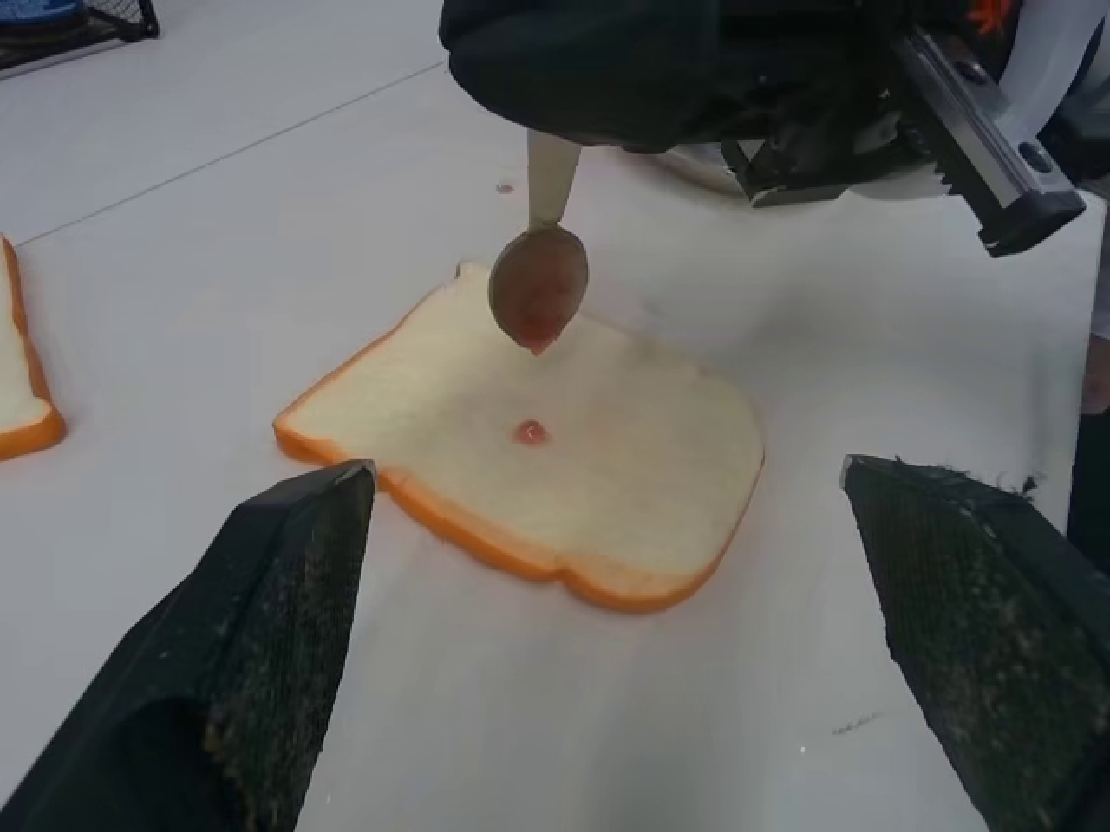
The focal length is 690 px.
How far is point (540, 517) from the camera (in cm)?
20.3
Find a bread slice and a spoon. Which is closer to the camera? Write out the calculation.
Bread slice: pixel (555, 444), depth ~ 22.5 cm
Spoon: pixel (540, 276), depth ~ 18.3 cm
Comparison: 18.3 < 22.5
Closer to the camera: spoon
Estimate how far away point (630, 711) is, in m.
0.176
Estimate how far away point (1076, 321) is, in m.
0.323
